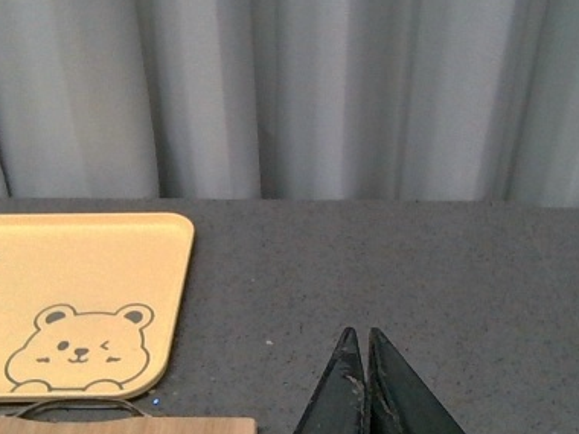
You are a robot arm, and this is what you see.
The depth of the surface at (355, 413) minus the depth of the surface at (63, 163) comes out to -55 centimetres.
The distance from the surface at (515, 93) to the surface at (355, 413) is 60 centimetres.
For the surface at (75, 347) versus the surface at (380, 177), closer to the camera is the surface at (75, 347).
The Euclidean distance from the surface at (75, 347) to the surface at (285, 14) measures 35 centimetres.
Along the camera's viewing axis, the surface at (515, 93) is 61 centimetres out.
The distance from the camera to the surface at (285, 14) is 58 centimetres.
